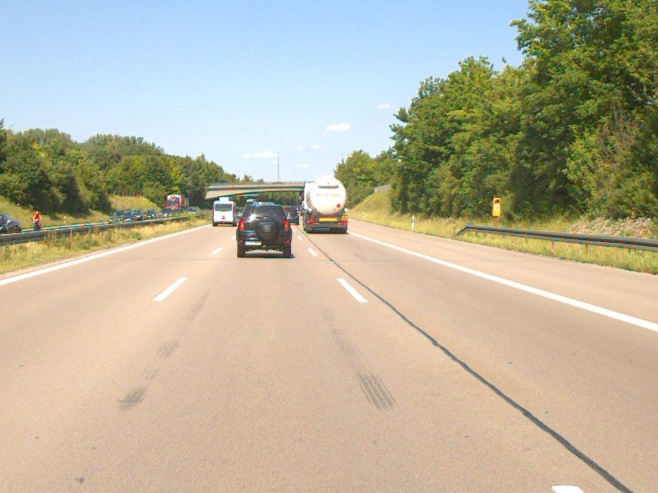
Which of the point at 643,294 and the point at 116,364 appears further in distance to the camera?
the point at 643,294

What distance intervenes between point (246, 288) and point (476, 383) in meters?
11.1

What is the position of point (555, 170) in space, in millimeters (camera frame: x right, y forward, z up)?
(11281, 52551, 3627)

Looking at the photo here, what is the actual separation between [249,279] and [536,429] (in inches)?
623

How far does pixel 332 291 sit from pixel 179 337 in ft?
24.2

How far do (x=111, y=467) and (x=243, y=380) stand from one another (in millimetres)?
3360

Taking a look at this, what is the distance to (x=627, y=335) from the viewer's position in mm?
13062

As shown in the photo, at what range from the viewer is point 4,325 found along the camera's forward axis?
45.1ft

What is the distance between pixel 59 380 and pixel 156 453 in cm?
310

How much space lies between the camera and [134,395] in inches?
340

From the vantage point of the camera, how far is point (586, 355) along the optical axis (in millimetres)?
11271

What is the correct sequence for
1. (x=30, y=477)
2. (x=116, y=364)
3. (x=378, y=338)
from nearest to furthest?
(x=30, y=477) → (x=116, y=364) → (x=378, y=338)

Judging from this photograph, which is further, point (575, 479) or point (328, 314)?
point (328, 314)

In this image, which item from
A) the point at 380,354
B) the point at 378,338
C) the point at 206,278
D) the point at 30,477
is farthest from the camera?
the point at 206,278

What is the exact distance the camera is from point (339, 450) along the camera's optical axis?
22.4ft

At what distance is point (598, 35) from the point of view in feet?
166

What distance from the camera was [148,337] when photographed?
12618mm

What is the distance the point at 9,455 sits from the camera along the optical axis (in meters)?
6.49

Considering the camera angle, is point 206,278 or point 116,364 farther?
point 206,278

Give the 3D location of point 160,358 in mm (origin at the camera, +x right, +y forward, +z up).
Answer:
(-1758, 10853, -1112)

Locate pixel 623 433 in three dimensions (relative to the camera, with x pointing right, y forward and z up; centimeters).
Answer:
(207, 747, -125)

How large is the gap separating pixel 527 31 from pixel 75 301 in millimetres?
39100

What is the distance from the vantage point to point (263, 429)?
7.41 meters
